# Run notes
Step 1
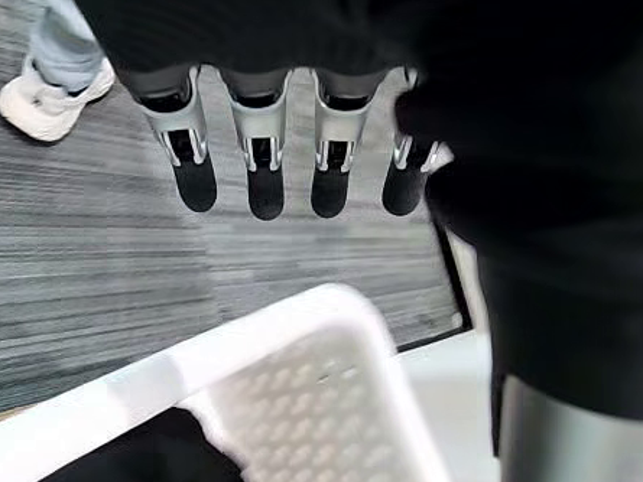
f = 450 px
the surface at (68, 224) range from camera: 636 millimeters
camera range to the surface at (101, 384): 125 millimeters
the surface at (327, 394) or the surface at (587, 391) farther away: the surface at (327, 394)
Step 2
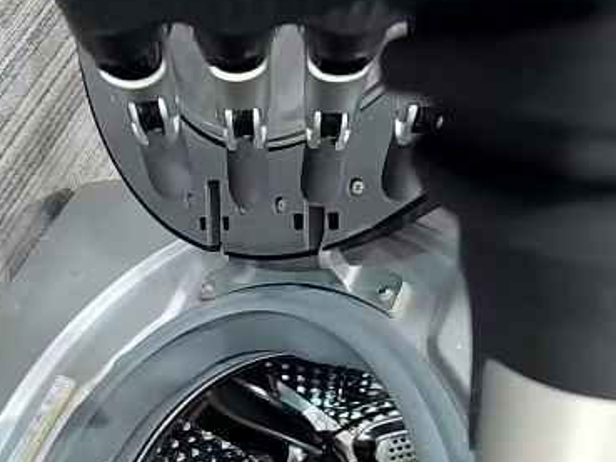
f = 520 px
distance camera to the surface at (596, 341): 61 millimeters
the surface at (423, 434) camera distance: 249 millimeters
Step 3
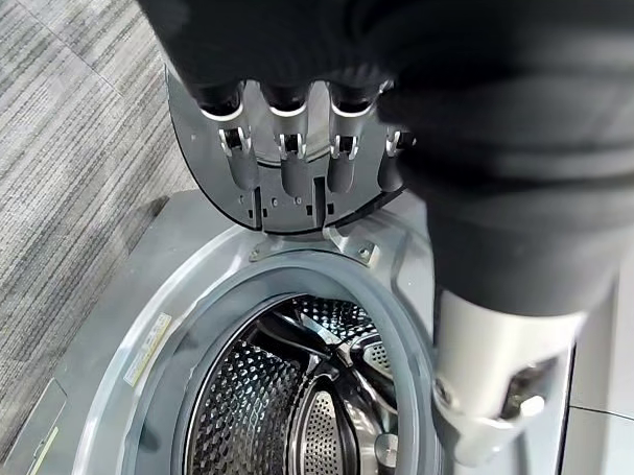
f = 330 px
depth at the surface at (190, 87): 100 millimeters
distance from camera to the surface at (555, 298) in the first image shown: 66 millimeters
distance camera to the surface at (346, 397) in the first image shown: 254 millimeters
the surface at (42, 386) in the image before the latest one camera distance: 417 millimeters
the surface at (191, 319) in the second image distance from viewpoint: 405 millimeters
